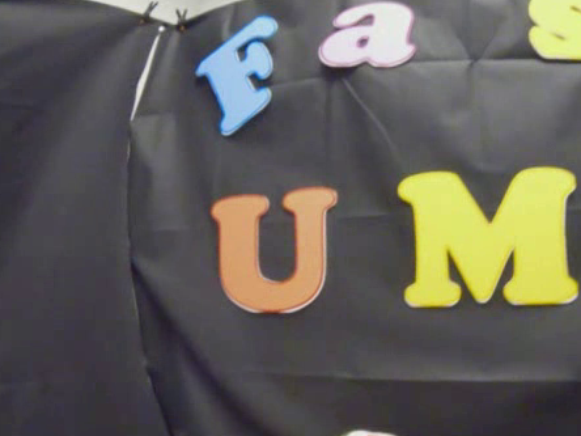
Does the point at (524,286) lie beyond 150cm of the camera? nope
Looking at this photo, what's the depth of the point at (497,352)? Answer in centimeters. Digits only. 69.3
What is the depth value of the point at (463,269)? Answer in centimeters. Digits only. 76.1
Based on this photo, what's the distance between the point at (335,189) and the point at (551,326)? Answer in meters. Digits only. 0.564
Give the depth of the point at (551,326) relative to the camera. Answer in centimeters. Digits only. 65.0
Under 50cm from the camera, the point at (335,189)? nope
